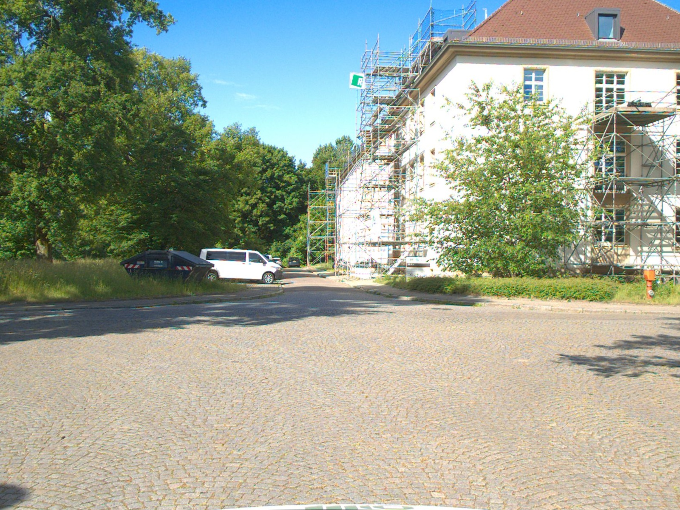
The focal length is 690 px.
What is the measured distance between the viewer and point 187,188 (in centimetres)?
5594

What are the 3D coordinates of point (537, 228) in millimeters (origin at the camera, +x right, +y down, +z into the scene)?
(8357, -1092, 29309)

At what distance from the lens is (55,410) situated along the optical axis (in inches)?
272

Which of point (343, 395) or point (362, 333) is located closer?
point (343, 395)

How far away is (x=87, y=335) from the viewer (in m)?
13.2

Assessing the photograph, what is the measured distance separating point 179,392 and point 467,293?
2167 cm

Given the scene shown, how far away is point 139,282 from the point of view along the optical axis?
1027 inches

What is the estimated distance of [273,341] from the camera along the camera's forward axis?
12.6 meters

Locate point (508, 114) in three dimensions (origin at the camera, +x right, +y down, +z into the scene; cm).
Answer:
(762, -610, 3130)

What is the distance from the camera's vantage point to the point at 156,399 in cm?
730

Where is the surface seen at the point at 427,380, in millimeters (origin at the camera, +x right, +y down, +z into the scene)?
(1130, 1540, 8880)

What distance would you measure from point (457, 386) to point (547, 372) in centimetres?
203

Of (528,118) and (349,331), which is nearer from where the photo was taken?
(349,331)

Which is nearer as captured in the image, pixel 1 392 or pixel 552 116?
pixel 1 392

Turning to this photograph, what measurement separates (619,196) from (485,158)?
10.8m

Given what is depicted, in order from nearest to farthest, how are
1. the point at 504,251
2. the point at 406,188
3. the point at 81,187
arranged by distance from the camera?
the point at 504,251 → the point at 81,187 → the point at 406,188

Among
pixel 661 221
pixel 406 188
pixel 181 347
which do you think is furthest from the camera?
pixel 406 188

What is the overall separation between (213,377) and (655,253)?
33.8 m

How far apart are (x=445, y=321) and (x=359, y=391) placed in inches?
372

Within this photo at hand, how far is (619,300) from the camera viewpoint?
81.0ft

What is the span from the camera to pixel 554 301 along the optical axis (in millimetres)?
25481

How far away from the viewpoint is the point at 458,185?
3612 cm

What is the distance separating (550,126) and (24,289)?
75.7 ft
